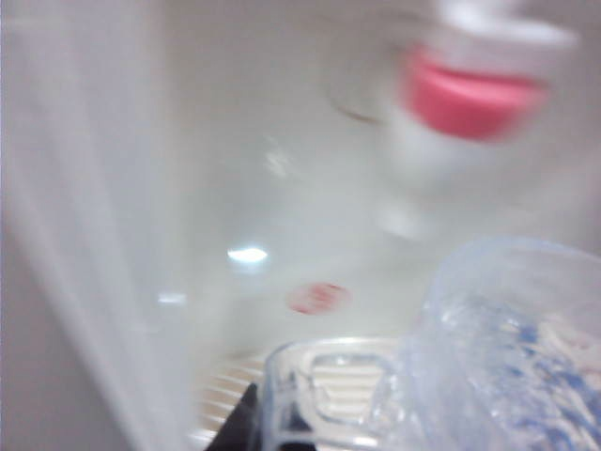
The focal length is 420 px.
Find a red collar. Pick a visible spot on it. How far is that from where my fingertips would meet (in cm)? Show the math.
Where the fingertips would meet: pixel (266, 397), depth ~ 9.5 cm
Red collar: pixel (470, 99), depth ~ 7.7 cm
Forward = object depth - fingertip depth = 7.7 - 9.5 = -1.8 cm
Right of the fingertips ~ 3.8 cm
Down from the fingertips ~ -6.1 cm
Distance = sqrt(forward**2 + right**2 + down**2) = sqrt((-1.8)**2 + 3.8**2 + (-6.1)**2) = 7.4 cm
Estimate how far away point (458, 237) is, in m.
0.196
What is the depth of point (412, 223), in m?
0.183
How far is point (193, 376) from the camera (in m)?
0.203
